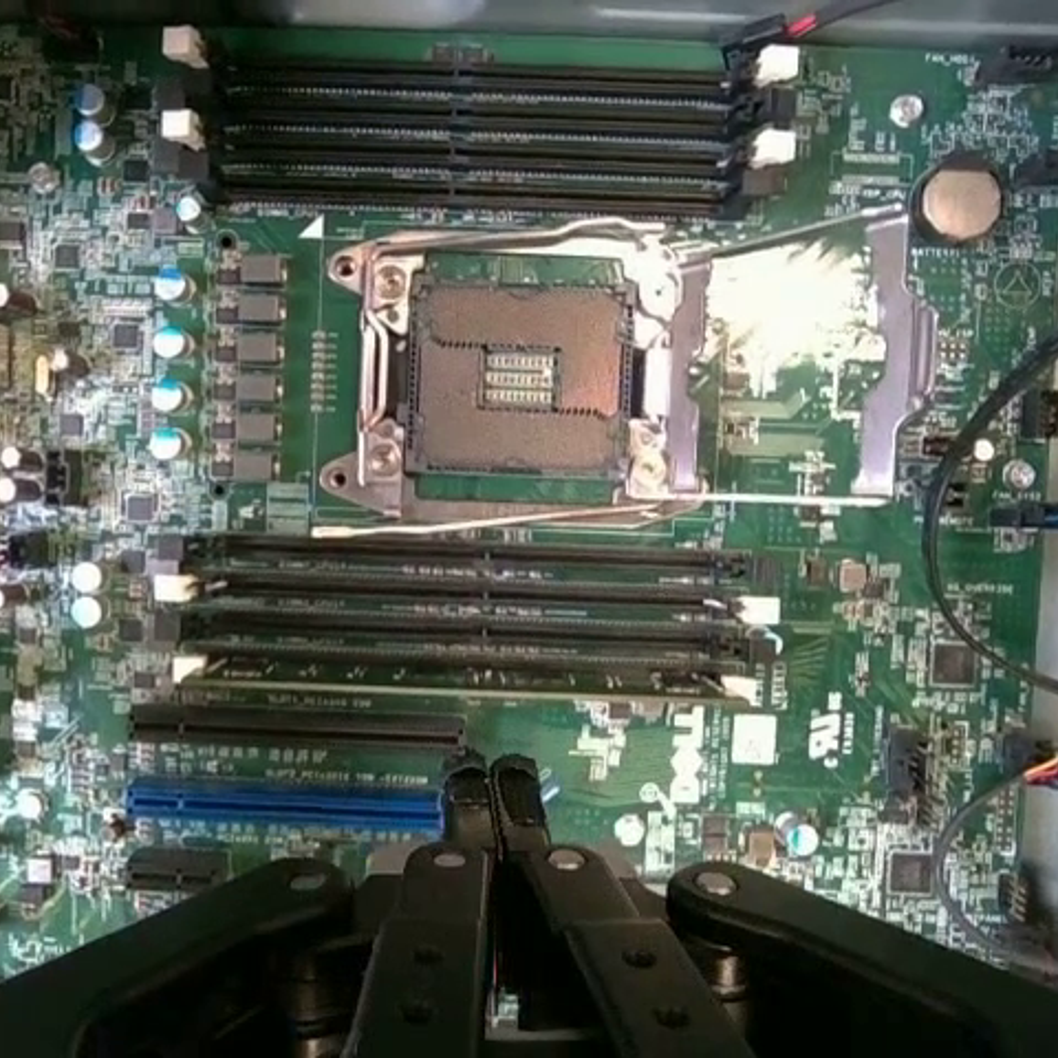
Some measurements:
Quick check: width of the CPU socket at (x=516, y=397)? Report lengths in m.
0.058
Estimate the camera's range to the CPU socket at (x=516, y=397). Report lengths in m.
0.228
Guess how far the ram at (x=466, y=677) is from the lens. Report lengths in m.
0.231
